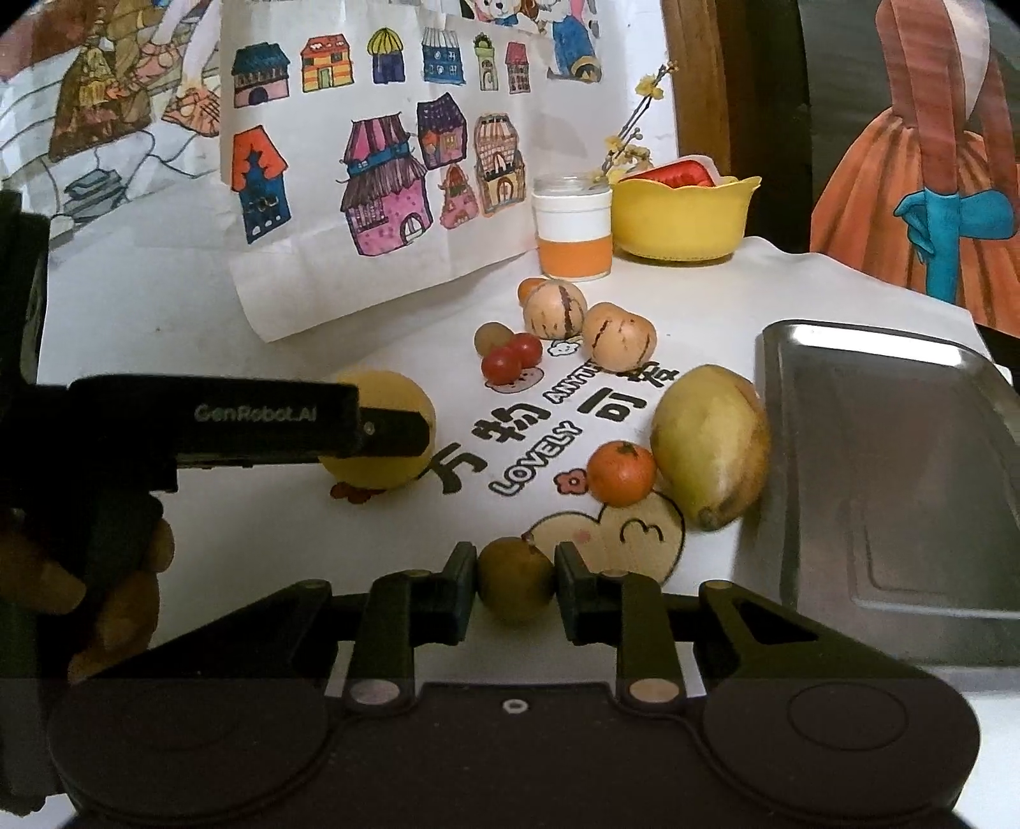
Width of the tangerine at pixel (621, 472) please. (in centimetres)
About 3.0 centimetres.

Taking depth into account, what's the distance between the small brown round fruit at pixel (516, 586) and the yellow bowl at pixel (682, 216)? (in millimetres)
About 452 millimetres.

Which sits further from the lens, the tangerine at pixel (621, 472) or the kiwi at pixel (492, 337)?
The kiwi.

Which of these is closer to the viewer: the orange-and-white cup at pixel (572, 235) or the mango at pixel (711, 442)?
The mango.

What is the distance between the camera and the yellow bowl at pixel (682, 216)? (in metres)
About 0.436 metres.

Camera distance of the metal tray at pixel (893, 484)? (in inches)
About 7.0 inches.

